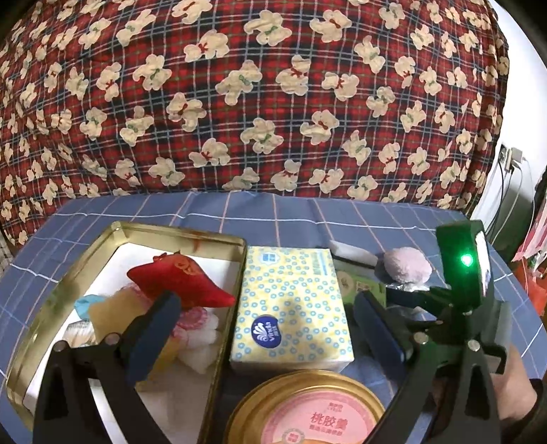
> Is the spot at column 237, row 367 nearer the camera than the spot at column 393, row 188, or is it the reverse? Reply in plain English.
In this photo, of the spot at column 237, row 367 and the spot at column 393, row 188, the one closer to the camera is the spot at column 237, row 367.
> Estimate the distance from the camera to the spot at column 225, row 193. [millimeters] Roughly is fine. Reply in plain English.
The camera sees the spot at column 225, row 193 at a depth of 426 millimetres.
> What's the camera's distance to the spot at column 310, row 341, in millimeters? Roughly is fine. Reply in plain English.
The depth of the spot at column 310, row 341 is 141 millimetres.
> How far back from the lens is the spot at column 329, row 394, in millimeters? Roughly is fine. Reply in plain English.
The camera is separated from the spot at column 329, row 394 by 106 millimetres.
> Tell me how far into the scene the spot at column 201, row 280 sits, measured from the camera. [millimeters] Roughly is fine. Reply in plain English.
Measured from the camera, the spot at column 201, row 280 is 148 millimetres away.
